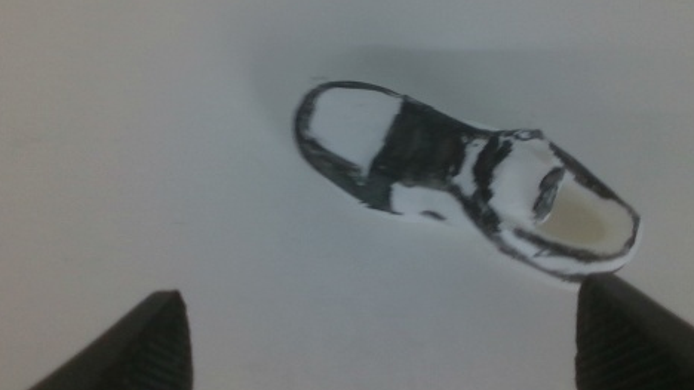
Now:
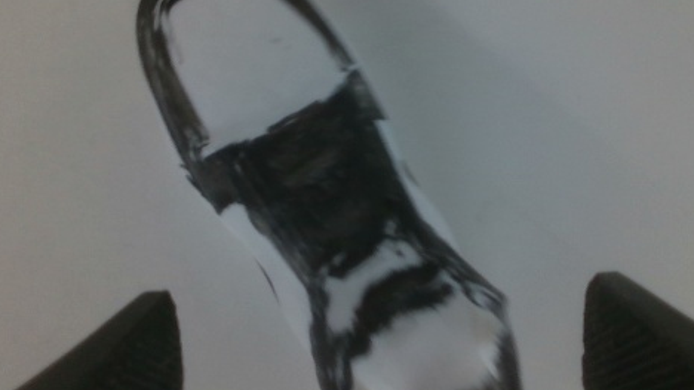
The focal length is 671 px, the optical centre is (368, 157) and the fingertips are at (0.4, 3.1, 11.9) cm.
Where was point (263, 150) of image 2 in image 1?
[387, 151]
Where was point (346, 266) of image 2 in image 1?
[457, 168]
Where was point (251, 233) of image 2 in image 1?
[409, 193]
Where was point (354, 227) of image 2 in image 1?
[450, 151]
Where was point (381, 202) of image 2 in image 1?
[453, 132]
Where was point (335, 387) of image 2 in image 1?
[488, 218]
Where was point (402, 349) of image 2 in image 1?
[505, 181]
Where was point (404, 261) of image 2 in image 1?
[480, 146]
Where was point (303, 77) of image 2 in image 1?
[383, 111]
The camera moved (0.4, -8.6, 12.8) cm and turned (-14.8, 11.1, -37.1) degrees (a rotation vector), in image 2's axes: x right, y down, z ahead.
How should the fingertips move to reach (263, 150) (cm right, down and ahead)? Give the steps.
Same point in image 1: (387, 151)
Lens distortion: small
Without the rotation = (387, 151) rotated by (14.8, -11.1, 37.1) degrees = (319, -45)
Disparity in y = -45 - 150 = -195 px
Pixels from centre = -45 - 157 = -202 px
Depth = (focal length * move down - pixels from centre * move ahead) / disparity = (671 * (-8.6) - (-202) * 12.8) / (-195) = (-5770.6 - (-2585.6)) / (-195) = -3185 / (-195) = 16.3 cm
Right of the camera = (x - centre x) * depth / focal length = (263 - 368) * 16.3 / 671 = -2.6 cm
Down from the camera = (y - centre y) * depth / focal length = (150 - 157) * 16.3 / 671 = -0.2 cm
Offset = (right, down, depth) - fingertips = (-2.6, -0.2, 16.3) - (0.4, 3.1, 11.9) = (-3.0, -3.3, 4.4) cm
Between the fingers? no
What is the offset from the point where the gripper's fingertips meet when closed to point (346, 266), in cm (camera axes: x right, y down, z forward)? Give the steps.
Same point in image 1: (457, 168)
Lens distortion: small
Without the rotation = (457, 168) rotated by (14.8, -11.1, 37.1) degrees = (365, 15)
Disparity in y = 15 - 266 = -251 px
Pixels from centre = 15 - 157 = -142 px
Depth = (focal length * move down - pixels from centre * move ahead) / disparity = (671 * (-8.6) - (-142) * 12.8) / (-251) = (-5770.6 - (-1817.6)) / (-251) = -3953 / (-251) = 15.7 cm
Right of the camera = (x - centre x) * depth / focal length = (346 - 368) * 15.7 / 671 = -0.5 cm
Down from the camera = (y - centre y) * depth / focal length = (266 - 157) * 15.7 / 671 = 2.6 cm
Offset = (right, down, depth) - fingertips = (-0.5, 2.6, 15.7) - (0.4, 3.1, 11.9) = (-0.9, -0.5, 3.8) cm
Between the fingers? no
